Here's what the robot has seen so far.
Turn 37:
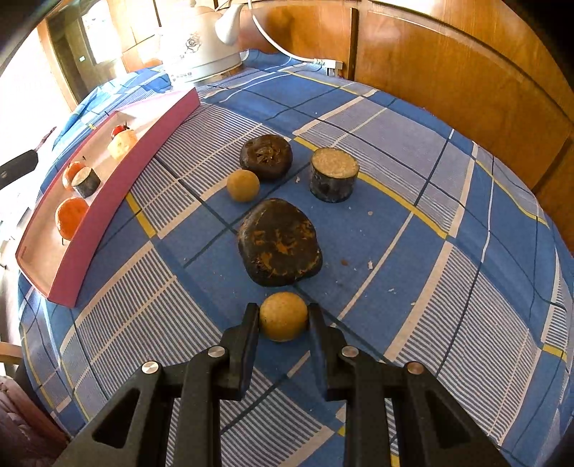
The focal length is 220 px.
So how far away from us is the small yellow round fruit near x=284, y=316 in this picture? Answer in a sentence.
The distance between the lens and the small yellow round fruit near x=284, y=316 is 10.5 centimeters.

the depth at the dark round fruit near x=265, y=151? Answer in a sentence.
From where the picture was taken, the dark round fruit near x=265, y=151 is about 15.5 centimeters away.

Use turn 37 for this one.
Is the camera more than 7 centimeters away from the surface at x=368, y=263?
Yes

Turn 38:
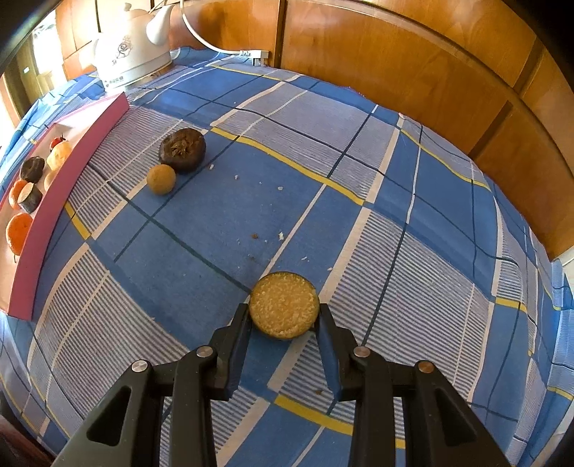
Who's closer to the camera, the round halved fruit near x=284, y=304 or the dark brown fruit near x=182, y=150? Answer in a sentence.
When the round halved fruit near x=284, y=304 and the dark brown fruit near x=182, y=150 are compared by distance to the camera, the closer is the round halved fruit.

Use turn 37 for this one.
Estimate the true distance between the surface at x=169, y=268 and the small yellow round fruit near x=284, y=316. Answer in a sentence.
The real-world distance between the surface at x=169, y=268 and the small yellow round fruit near x=284, y=316 is approximately 8.7 centimeters.

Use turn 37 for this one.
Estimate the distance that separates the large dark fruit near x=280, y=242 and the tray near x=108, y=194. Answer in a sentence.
The distance separating the large dark fruit near x=280, y=242 and the tray near x=108, y=194 is roughly 16.1 centimeters.

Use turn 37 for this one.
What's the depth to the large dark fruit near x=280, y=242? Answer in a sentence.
Along the camera's viewing axis, the large dark fruit near x=280, y=242 is 11.5 centimeters out.

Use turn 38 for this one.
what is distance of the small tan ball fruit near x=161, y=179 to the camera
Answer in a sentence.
In camera coordinates, the small tan ball fruit near x=161, y=179 has a depth of 13.9 centimeters.

